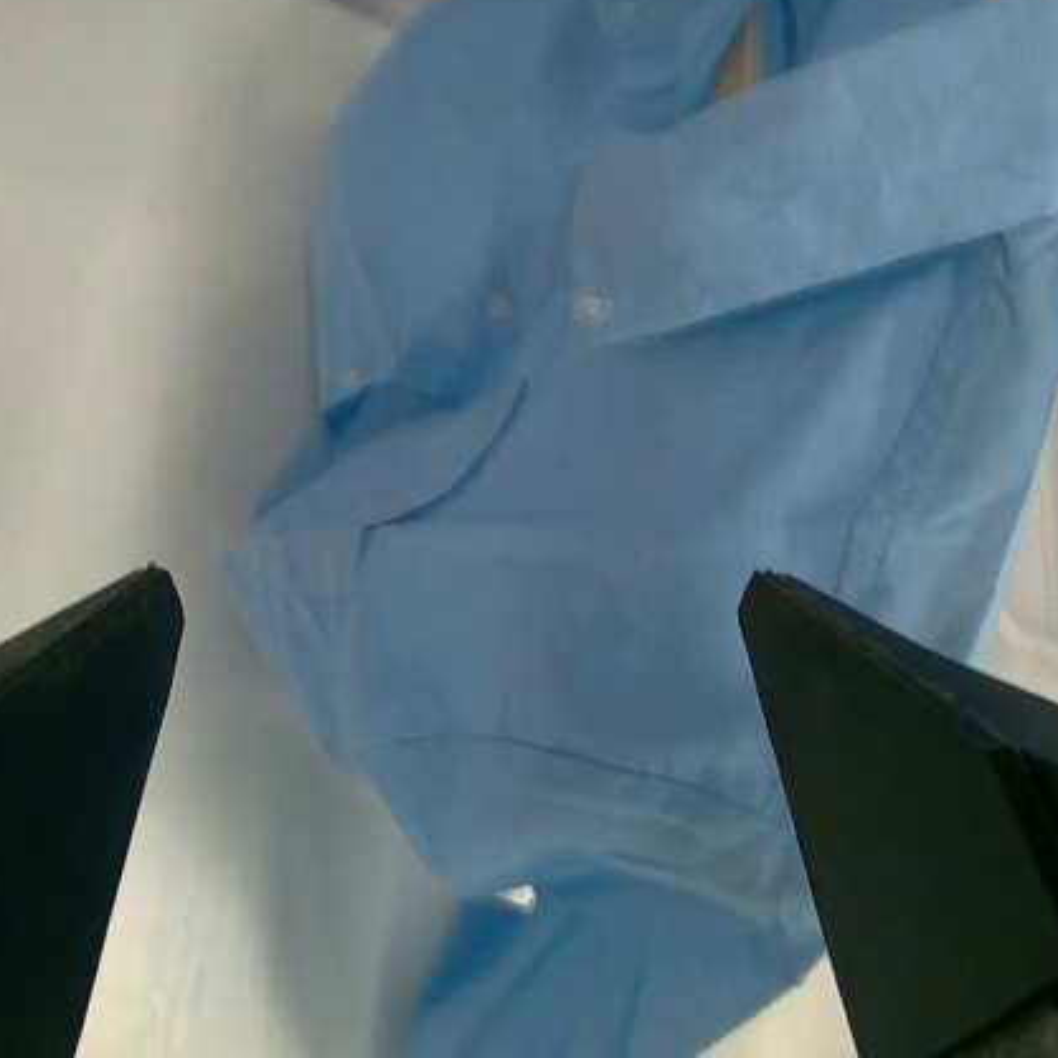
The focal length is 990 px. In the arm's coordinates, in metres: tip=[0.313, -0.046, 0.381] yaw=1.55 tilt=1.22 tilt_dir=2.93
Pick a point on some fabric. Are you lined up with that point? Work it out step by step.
Fabric: pixel (808, 361)
Spot straight below the gripper: (98, 706)
Gap right in the image ≈ 0.096 m
Gap up in the image ≈ 0.064 m
Image right, in the arm's axes = (cos(yaw), sin(yaw)) = (cos(1.55), sin(1.55)) = (0.021, 1.000)
Image up, in the arm's axes = (-sin(yaw), cos(yaw)) = (-1.000, 0.021)
Move = gap right · image right + gap up · image up = 0.096 · (0.021, 1.000) + 0.064 · (-1.000, 0.021) = (-0.062, 0.097) m
Goal = tip + move = (0.313, -0.046) + (-0.062, 0.097) = (0.251, 0.051) m
Length of the move = √((-0.062)² + 0.097²) = 0.115 m
Lined up (within 0.02 m)? 0.115 ≥ 0.02, so no
